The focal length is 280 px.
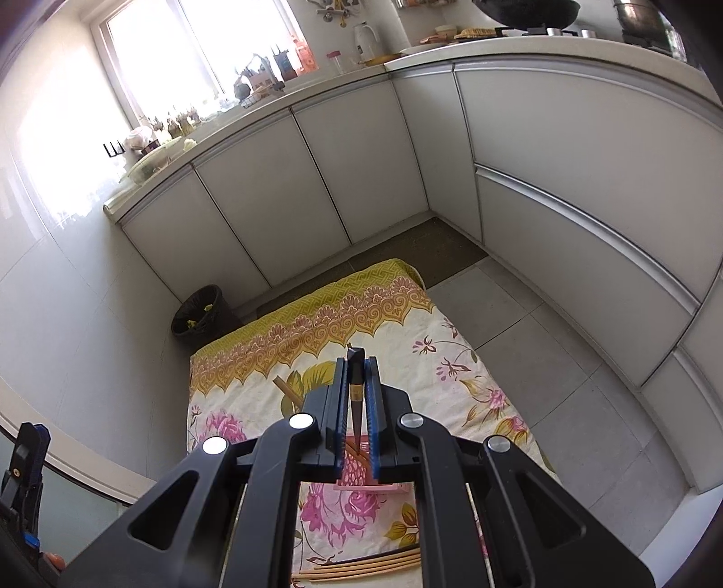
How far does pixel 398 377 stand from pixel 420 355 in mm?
55

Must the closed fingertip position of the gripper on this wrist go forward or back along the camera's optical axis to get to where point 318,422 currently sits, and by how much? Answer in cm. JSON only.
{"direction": "back", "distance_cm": 4.8}

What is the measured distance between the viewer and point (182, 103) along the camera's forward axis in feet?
3.360

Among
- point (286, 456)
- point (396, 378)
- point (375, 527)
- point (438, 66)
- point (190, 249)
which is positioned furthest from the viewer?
point (190, 249)

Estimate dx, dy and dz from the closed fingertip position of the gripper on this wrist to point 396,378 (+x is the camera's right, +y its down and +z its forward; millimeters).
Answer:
(66, 101, 336)

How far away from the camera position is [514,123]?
0.482 metres

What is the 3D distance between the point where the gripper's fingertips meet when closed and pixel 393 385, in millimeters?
353

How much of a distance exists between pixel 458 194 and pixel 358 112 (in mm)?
485

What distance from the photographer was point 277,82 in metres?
1.033

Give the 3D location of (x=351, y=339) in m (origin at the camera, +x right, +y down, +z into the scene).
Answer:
(-0.012, 0.080, 0.558)

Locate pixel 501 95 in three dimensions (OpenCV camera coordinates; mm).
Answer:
(336, -474, 454)

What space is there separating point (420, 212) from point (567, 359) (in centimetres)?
90.2

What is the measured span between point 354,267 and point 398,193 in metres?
0.381

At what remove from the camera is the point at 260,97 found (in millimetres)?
1034

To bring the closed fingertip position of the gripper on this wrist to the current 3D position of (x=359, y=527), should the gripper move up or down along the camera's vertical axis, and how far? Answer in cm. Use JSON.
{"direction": "down", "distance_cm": 29.2}

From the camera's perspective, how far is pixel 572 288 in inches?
22.46

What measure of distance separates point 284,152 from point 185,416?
0.993 metres

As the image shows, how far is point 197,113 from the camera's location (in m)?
1.081

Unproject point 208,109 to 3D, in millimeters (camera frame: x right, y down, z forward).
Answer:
(-807, -1032, 1098)

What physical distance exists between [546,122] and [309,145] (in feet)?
2.583

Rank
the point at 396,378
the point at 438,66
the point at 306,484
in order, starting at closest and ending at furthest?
the point at 306,484
the point at 396,378
the point at 438,66

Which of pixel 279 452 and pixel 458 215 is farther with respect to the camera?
pixel 458 215

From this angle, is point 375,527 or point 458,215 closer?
point 375,527

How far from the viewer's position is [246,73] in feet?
3.370

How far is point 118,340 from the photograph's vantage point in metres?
0.614

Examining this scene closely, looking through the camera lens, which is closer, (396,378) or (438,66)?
(396,378)

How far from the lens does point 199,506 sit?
0.042 metres
